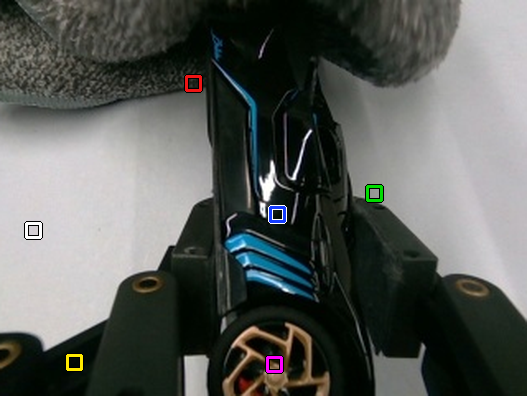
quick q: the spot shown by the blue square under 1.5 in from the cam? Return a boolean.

False

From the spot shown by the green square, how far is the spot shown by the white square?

5.2 in

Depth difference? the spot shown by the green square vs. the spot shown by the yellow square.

3.2 in

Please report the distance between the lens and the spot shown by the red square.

6.3 in

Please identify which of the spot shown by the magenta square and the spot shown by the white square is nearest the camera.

The spot shown by the magenta square

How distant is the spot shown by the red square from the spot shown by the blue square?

4.2 in

